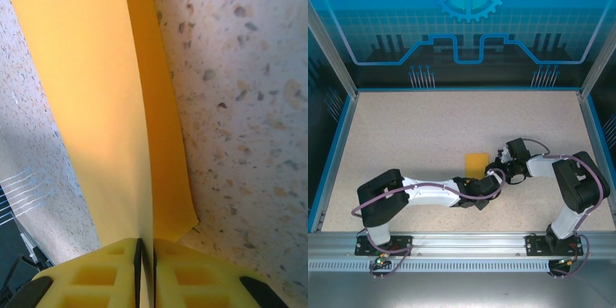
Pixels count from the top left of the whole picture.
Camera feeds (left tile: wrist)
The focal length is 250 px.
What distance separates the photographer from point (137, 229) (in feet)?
0.371

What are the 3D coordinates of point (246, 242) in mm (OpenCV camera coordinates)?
(27, 26, 75)

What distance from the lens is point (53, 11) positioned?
0.313 ft

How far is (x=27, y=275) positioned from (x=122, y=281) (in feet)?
1.646

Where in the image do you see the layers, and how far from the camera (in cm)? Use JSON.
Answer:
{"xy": [148, 270], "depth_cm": 8.2}

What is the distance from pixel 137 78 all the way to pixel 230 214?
1.93 inches

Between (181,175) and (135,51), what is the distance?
0.129 feet

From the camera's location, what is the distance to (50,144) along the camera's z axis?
176mm

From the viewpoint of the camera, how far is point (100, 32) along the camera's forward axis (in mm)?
79

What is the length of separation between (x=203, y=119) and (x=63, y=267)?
0.055 metres

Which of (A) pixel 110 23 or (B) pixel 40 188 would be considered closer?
(A) pixel 110 23

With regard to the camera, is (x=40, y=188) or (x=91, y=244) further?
(x=40, y=188)

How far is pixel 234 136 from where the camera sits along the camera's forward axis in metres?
0.064

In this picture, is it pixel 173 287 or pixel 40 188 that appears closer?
pixel 173 287

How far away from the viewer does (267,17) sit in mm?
49

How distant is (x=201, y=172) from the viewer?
0.255 feet

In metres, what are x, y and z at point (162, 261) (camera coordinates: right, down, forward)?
(0.002, 0.030, 0.070)

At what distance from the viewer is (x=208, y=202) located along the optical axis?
0.081 meters
